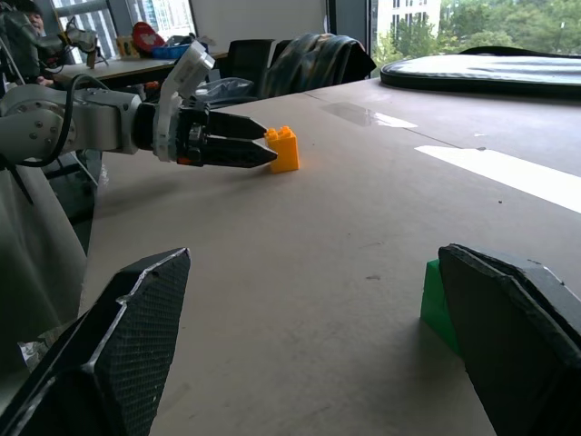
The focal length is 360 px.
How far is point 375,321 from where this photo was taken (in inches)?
8.11

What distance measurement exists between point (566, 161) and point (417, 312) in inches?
10.58

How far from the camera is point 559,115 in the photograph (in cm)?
46.4

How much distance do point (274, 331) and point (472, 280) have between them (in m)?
0.146

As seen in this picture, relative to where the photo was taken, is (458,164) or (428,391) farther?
(458,164)

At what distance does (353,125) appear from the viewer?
530 mm

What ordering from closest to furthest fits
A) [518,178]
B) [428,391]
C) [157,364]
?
[157,364] → [428,391] → [518,178]

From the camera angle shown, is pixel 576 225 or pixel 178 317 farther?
pixel 576 225

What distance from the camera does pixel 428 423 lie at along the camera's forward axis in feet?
0.501

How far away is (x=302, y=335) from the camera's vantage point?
0.669 ft

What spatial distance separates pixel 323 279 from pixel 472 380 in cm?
16.1

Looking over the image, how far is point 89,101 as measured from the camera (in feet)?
1.162

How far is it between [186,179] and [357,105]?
1.154 ft

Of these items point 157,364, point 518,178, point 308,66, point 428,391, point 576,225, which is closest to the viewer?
point 157,364

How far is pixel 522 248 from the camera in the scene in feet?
0.801

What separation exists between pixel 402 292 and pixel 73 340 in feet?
0.646

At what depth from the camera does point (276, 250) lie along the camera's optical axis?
0.911 ft

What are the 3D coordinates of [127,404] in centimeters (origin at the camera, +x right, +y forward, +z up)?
(-2.9, 6.5, -3.4)

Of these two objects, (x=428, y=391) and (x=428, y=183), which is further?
(x=428, y=183)

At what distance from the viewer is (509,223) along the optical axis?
0.271 meters

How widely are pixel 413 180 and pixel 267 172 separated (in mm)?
161

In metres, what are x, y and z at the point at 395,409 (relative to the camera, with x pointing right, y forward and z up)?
(0.050, 0.160, -0.087)

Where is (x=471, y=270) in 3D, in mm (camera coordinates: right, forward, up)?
(43, 83, -12)
